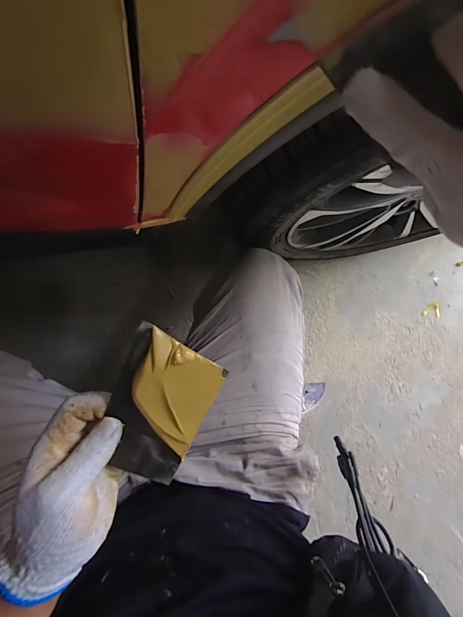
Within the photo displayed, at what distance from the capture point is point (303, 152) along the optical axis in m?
0.310

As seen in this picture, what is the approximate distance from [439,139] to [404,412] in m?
0.827

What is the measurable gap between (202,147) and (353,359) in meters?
0.723

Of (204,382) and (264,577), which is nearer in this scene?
(204,382)

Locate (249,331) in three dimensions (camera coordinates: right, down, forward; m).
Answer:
(0.026, 0.035, 0.461)

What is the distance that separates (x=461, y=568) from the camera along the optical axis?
800 millimetres

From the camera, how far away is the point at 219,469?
1.338 ft

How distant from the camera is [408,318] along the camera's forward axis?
833mm

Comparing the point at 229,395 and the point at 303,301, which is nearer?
the point at 229,395

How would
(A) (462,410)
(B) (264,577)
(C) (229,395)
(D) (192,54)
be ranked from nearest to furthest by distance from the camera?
(D) (192,54), (B) (264,577), (C) (229,395), (A) (462,410)

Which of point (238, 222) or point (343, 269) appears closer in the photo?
point (238, 222)

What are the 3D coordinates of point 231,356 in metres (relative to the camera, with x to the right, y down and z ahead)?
(0.000, 0.069, 0.451)

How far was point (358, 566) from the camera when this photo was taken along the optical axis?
302 mm

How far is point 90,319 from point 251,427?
1.560ft

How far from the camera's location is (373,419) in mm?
802

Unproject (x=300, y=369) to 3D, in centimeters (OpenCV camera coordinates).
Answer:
(10.8, 9.5, 48.9)

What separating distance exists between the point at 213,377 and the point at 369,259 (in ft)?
2.369

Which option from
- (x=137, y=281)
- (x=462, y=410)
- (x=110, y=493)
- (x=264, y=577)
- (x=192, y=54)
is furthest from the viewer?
(x=462, y=410)

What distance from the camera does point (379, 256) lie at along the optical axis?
0.822 metres

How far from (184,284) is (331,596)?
600 mm

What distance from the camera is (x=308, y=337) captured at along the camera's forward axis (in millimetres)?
793

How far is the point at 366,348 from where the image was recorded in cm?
81.4

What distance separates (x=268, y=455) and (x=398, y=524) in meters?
0.630
